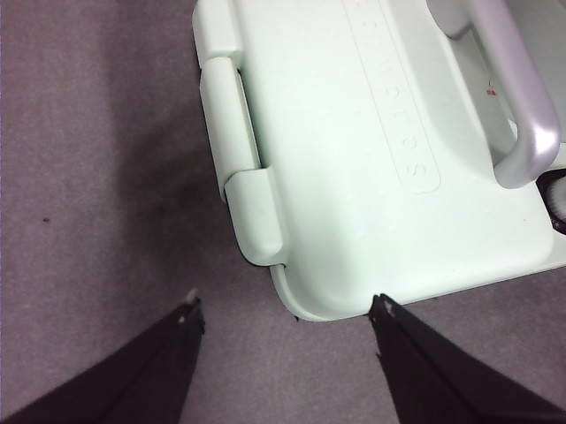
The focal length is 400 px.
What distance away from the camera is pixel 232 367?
26.8 cm

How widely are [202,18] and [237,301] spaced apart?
0.615 feet

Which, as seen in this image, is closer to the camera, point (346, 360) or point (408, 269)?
point (408, 269)

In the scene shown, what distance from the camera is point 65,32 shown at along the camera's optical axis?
31.2 cm

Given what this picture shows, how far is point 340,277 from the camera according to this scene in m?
0.208

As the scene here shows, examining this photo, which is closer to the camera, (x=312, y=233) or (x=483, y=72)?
(x=312, y=233)

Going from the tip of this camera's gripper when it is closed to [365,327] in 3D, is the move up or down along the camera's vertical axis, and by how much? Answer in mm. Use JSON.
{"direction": "down", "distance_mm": 55}

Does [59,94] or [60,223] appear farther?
[59,94]

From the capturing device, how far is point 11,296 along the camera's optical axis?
0.251 meters

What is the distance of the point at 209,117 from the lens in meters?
0.259

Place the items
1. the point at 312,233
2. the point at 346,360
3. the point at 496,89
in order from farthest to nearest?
1. the point at 346,360
2. the point at 496,89
3. the point at 312,233

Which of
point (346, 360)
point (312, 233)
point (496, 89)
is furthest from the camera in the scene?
point (346, 360)

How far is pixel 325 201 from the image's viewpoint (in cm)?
21.9

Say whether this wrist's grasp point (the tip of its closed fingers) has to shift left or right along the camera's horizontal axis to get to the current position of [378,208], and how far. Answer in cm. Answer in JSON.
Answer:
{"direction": "right", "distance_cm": 4.8}

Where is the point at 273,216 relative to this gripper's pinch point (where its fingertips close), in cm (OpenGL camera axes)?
(-1.0, 2.7, -9.6)

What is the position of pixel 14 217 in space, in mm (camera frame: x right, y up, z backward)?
(-180, -4, -264)

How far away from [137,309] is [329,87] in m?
0.189

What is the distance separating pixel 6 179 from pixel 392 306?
0.275 meters

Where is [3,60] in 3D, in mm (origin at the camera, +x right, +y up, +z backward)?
(-210, 112, -294)

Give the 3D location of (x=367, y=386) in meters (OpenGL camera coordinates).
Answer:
(0.054, -0.122, -0.283)

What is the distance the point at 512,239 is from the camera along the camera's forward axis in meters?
0.238

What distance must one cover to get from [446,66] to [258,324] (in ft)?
0.707

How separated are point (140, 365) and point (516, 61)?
0.254 meters

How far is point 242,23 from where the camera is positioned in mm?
250

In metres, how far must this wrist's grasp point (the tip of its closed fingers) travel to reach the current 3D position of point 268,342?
0.166

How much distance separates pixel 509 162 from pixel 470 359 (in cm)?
19.0

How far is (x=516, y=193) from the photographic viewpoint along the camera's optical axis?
0.248 meters
